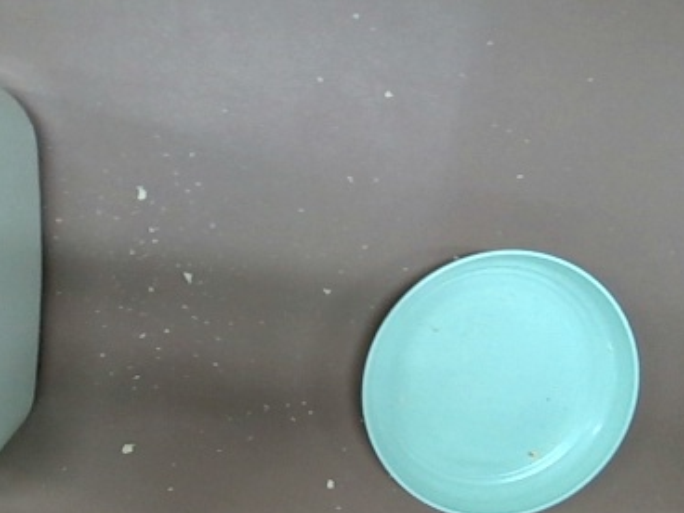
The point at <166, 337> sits 50.2 centimeters from the camera.
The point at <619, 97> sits 52.5 centimeters from the camera.
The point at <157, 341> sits 50.1 centimeters from the camera.
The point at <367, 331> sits 52.3 centimeters from the camera.
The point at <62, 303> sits 48.7 centimeters from the camera.
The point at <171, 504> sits 52.0 centimeters from the camera.
